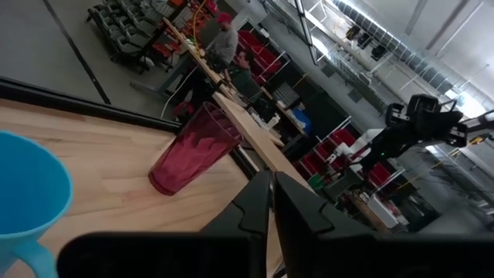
> Does nudging the blue mug on its right side, as the camera sees it, move it closer or farther, relative to the red tumbler?
farther
> Which side of the red tumbler is the midpoint between the blue mug and the red tumbler, right or left?
left
> Should the photographer's focus distance for the red tumbler be set farther or nearer compared with that for the blue mug?
farther
> If pixel size alone were used to judge real size, would that method underestimate or overestimate the red tumbler relative to the blue mug?
underestimate
